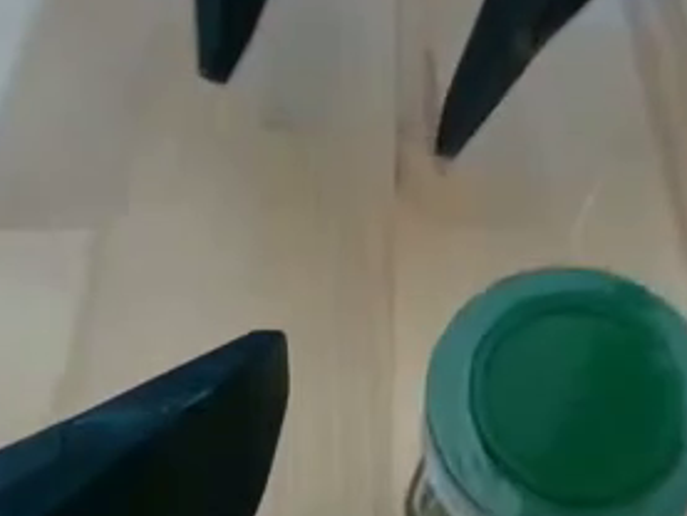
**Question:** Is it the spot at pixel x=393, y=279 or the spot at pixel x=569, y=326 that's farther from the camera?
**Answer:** The spot at pixel x=393, y=279.

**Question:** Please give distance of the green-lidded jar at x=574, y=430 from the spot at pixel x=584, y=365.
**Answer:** Roughly 0.010 m.

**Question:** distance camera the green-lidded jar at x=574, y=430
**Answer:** Roughly 0.115 m.

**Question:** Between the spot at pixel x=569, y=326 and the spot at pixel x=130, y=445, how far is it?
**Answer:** Roughly 0.072 m.

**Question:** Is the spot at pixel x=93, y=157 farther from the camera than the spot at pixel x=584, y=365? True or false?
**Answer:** True.

